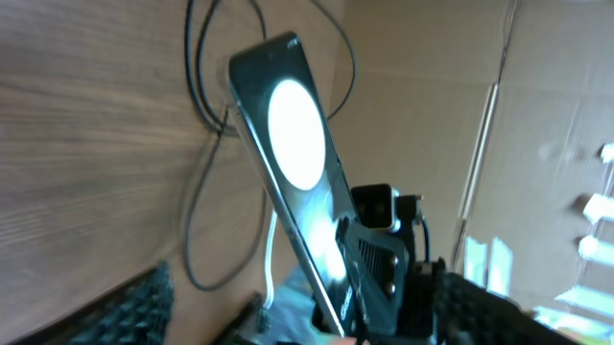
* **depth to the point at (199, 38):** 33.6 centimeters.
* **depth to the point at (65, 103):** 21.7 centimeters.
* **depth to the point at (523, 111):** 80.7 centimeters.
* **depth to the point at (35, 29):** 19.3 centimeters.
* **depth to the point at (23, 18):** 18.7 centimeters.
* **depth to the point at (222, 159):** 42.3 centimeters.
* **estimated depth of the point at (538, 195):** 82.4 centimeters.
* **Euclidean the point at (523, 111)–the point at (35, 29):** 95.8 centimeters.
